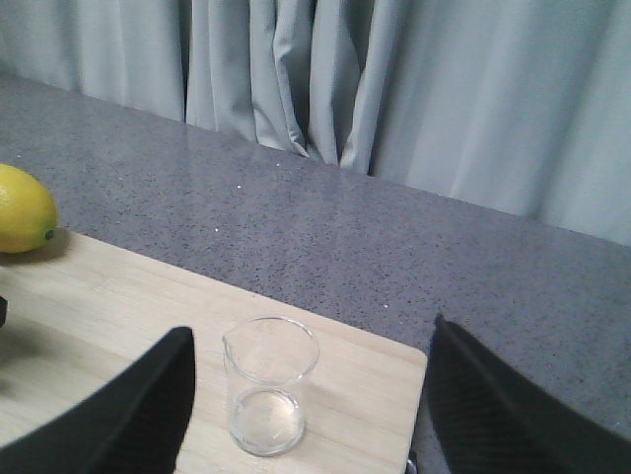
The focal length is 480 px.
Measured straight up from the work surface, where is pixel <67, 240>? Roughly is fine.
Approx. 2 cm

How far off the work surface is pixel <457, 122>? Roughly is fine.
Approx. 9 cm

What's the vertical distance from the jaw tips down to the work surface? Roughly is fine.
Approx. 18 cm

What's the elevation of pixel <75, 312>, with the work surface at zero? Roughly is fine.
Approx. 2 cm

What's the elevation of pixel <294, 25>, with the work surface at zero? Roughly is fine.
Approx. 17 cm

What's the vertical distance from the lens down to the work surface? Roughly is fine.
Approx. 26 cm

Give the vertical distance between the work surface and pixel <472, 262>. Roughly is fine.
Approx. 0 cm

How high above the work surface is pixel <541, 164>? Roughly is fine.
Approx. 7 cm

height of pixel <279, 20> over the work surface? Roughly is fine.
Approx. 17 cm

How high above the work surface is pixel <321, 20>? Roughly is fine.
Approx. 18 cm

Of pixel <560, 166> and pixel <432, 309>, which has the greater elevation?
Pixel <560, 166>

